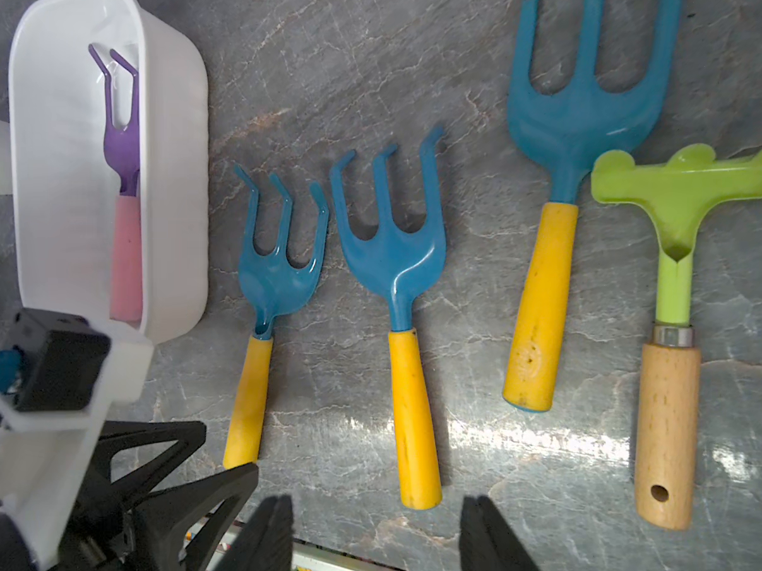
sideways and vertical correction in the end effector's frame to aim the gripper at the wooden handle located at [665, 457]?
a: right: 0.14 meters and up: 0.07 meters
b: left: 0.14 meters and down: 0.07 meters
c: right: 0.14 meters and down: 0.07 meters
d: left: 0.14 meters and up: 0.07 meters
c
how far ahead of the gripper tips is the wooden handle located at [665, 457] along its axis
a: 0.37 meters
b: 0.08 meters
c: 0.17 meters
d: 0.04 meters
b
